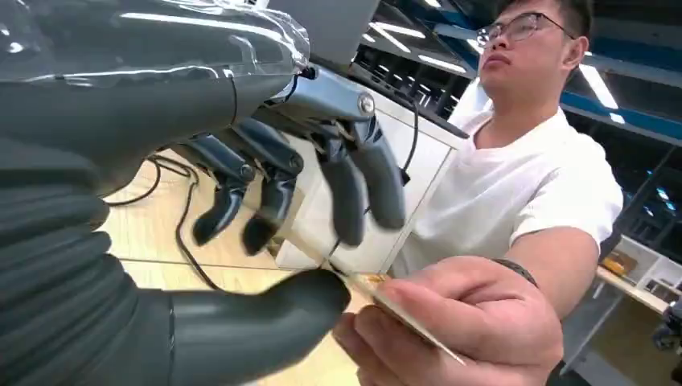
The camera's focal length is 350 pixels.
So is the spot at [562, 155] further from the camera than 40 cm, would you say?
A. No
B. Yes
B
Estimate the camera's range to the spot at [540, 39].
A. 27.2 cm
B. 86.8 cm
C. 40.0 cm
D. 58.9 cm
D
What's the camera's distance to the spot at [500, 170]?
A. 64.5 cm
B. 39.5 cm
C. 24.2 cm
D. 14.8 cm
A
